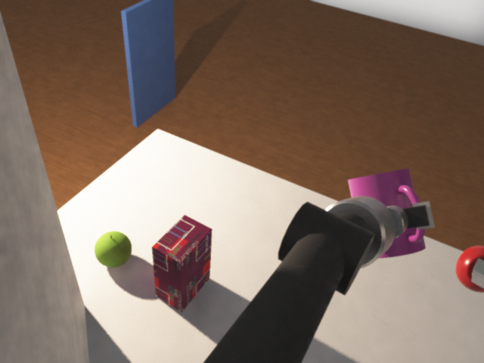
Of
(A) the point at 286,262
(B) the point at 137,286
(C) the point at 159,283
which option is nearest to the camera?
(A) the point at 286,262

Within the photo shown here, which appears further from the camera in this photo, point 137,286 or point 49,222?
point 137,286

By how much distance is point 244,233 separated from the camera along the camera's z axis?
103.8 cm

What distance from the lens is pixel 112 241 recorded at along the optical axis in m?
0.90

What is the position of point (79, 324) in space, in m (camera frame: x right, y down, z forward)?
(-0.267, 0.235, 0.729)

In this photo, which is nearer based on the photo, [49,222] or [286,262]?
[286,262]

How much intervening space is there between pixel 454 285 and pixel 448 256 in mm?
81

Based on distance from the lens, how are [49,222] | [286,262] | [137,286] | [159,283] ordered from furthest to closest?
[137,286] > [159,283] > [49,222] > [286,262]

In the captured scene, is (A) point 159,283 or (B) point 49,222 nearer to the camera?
(B) point 49,222

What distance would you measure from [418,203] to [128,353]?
581 mm

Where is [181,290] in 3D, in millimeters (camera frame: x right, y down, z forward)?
(-111, 201, 824)

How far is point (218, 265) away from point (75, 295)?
12.53 inches

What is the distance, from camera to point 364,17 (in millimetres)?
4534

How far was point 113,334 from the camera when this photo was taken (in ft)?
2.72

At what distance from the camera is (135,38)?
8.179 ft

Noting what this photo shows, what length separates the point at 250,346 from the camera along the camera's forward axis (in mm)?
224

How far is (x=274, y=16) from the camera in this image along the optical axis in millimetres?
4364

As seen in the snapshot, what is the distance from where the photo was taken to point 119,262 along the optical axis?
2.978 ft

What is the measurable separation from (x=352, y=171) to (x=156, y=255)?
6.779 ft

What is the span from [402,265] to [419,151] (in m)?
2.08

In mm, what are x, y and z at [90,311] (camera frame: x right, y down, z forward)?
(-293, 251, 860)

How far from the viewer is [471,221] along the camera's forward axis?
2445 millimetres

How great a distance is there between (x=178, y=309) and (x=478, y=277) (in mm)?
536
